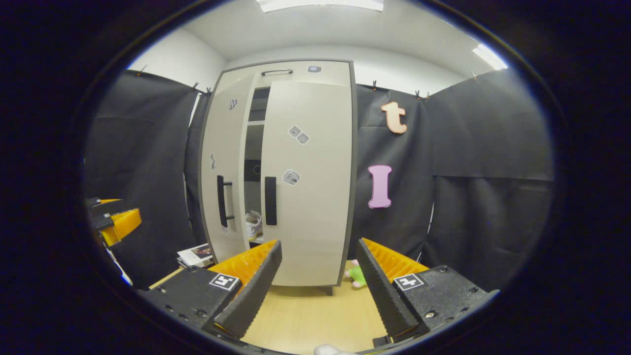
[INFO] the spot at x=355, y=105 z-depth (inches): 17.1
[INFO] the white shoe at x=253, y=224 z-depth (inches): 19.3
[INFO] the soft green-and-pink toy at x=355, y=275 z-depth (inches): 25.5
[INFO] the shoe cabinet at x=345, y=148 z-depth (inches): 17.4
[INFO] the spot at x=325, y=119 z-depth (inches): 16.5
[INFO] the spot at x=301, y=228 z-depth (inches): 18.0
